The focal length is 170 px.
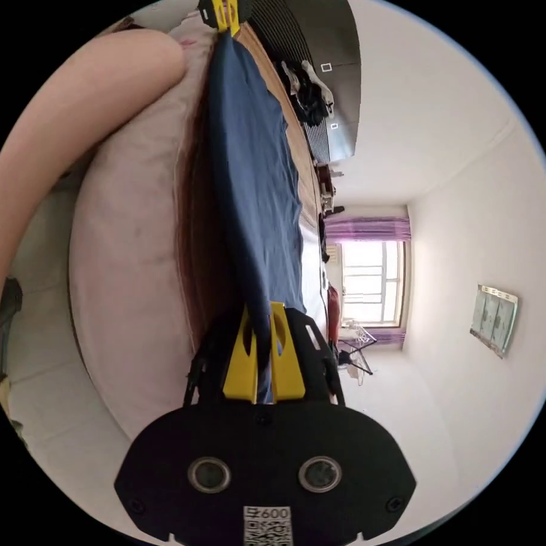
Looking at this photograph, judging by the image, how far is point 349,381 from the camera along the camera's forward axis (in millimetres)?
3241

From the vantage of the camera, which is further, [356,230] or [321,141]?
[356,230]

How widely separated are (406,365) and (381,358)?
77.5 centimetres

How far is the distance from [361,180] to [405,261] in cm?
279.4

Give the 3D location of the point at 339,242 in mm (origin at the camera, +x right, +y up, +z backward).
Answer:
(1841, 871, -4457)

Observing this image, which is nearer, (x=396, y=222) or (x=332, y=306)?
(x=332, y=306)

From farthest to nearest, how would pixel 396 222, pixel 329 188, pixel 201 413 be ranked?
pixel 396 222 → pixel 329 188 → pixel 201 413

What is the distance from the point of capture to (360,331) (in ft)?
11.414

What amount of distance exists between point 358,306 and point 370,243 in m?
1.904

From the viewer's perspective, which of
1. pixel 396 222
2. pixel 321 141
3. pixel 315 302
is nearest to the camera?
pixel 315 302

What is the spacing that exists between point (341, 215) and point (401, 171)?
7.202 ft

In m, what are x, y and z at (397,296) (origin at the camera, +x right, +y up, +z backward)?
(3.807, -0.659, -4.303)

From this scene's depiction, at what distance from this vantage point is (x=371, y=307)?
459.2cm

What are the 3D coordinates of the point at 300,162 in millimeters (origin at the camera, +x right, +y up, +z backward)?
(142, 562, -757)

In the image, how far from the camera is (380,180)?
270.1 cm

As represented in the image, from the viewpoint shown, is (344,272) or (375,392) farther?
(344,272)

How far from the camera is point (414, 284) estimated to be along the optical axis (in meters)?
3.752

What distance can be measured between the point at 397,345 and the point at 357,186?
4681 millimetres

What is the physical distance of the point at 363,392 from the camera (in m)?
2.800

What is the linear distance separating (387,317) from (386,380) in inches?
81.63

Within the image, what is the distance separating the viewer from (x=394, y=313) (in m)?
4.372

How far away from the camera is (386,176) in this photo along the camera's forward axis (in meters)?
2.499

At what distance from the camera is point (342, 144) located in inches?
69.29
